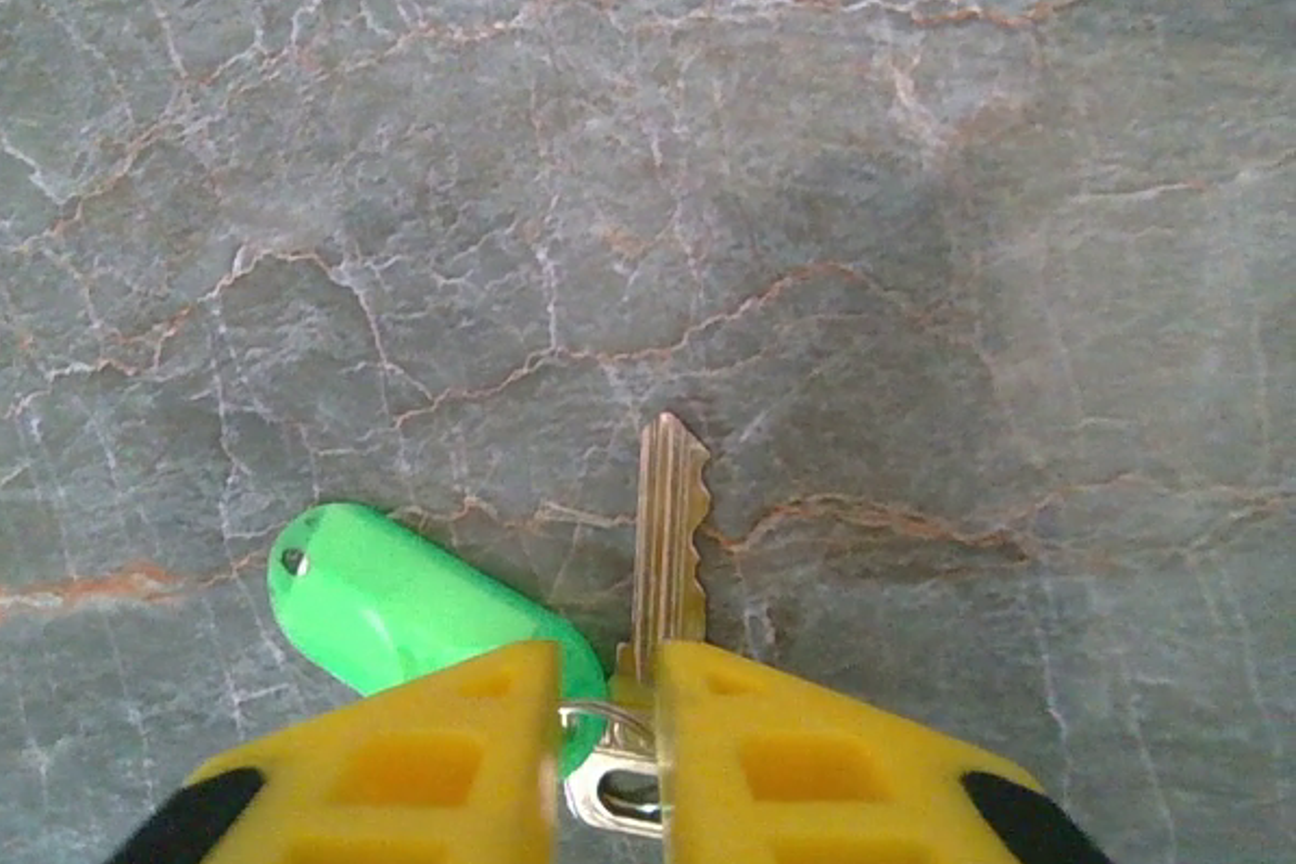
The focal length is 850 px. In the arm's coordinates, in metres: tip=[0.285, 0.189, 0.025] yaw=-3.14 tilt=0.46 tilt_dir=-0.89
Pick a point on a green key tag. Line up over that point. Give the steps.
Green key tag: pixel (417, 608)
Spot straight below the gripper: (635, 645)
Gap right in the picture ~ -0.026 m
Gap up in the picture ~ 0.004 m
Picture right, in the arm's axes = (cos(yaw), sin(yaw)) = (cos(-3.14), sin(-3.14)) = (-1.000, -0.002)
Picture up, in the arm's axes = (-sin(yaw), cos(yaw)) = (0.002, -1.000)
Move = gap right * picture right + gap up * picture up = -0.026 * (-1.000, -0.002) + 0.004 * (0.002, -1.000) = (0.026, -0.004) m
New position = tip + move = (0.285, 0.189) + (0.026, -0.004) = (0.311, 0.185) m
Length of the move = sqrt(0.026**2 + (-0.004)**2) = 0.026 m
Lined up before moving (within 0.02 m)? 0.026 >= 0.02, so no
